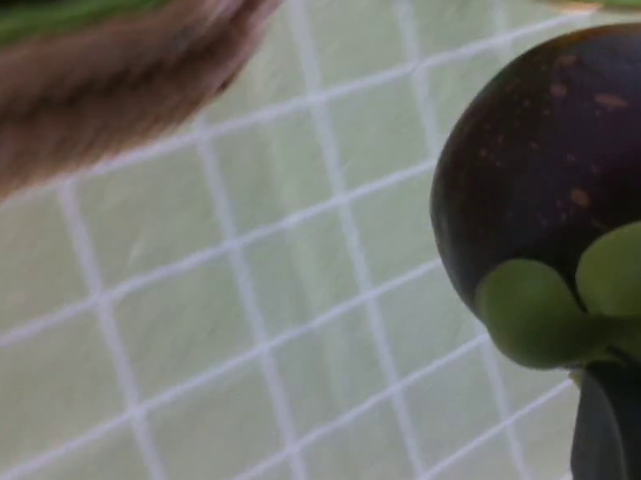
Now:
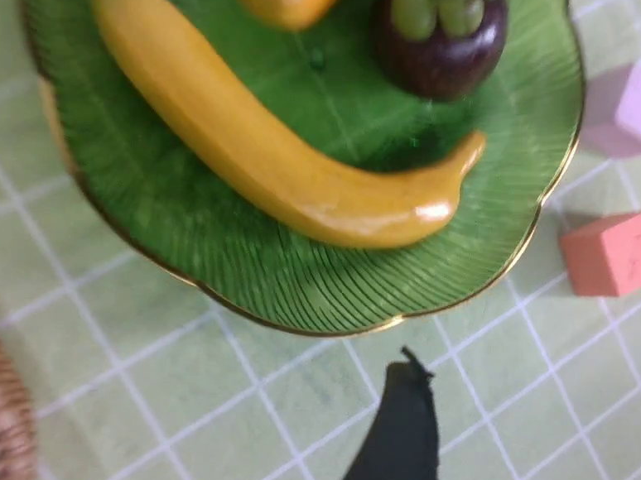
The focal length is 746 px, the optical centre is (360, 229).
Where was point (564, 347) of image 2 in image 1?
out of view
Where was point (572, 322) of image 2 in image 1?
out of view
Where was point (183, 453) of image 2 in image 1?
[329, 114]
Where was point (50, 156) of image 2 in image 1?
out of view
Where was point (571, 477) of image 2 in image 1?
out of view
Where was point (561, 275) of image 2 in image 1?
out of view
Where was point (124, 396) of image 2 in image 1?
[282, 30]
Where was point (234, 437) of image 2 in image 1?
[381, 114]
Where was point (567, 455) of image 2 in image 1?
out of view
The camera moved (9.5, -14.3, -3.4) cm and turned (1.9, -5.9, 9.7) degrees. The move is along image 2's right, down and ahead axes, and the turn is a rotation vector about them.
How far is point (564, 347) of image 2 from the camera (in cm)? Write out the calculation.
Match in image 1: out of view, so can't triangulate
Depth by eye ≈ 42.5 cm
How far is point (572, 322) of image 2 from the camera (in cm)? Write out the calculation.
Match in image 1: out of view, so can't triangulate
Depth by eye ≈ 42.8 cm
